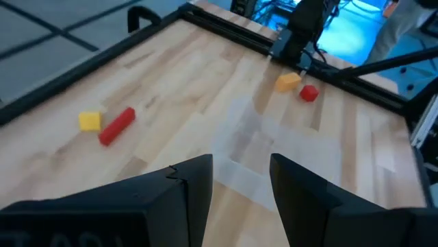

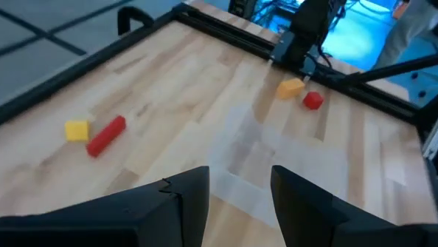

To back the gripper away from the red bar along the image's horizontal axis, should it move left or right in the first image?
right

